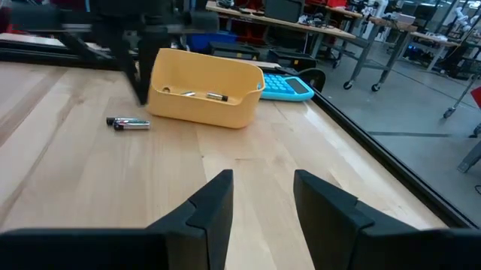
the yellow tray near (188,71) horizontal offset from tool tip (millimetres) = left by 119
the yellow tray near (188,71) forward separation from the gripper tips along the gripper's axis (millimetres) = 406
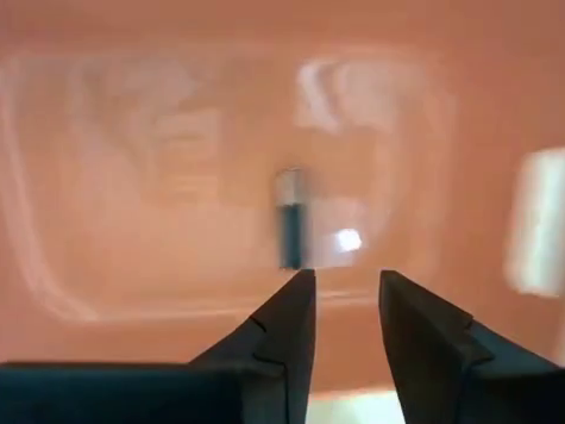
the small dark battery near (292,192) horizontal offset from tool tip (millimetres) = left by 20
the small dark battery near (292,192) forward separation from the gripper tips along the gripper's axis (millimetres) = 65
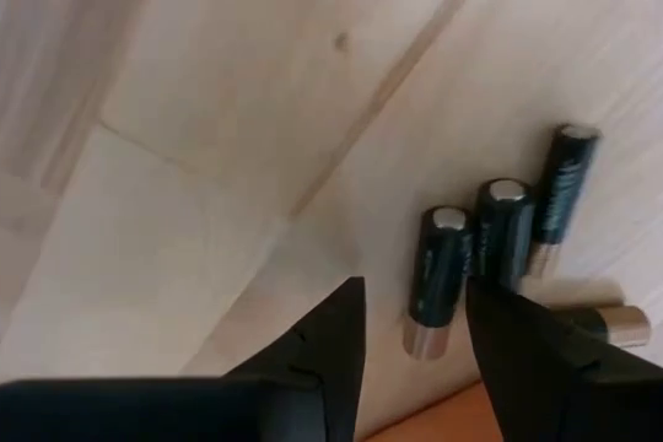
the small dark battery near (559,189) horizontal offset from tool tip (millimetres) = right by 35
